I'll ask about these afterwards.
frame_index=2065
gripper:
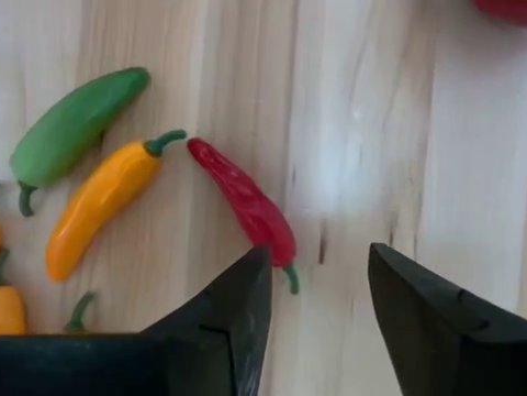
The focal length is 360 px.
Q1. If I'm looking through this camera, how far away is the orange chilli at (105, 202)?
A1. 11.9 centimetres

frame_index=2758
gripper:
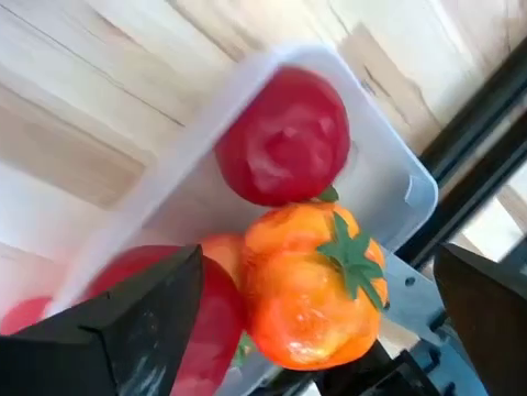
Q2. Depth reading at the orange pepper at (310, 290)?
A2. 13.9 centimetres

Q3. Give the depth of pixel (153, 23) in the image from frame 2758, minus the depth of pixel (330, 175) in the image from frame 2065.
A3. 3.9 centimetres

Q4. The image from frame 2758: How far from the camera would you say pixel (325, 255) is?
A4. 14.4 centimetres

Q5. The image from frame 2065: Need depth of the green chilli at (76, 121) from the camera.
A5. 12.0 centimetres

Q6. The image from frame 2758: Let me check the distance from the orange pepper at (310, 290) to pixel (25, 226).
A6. 16.0 centimetres

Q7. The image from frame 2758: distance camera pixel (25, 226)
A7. 20.0 centimetres

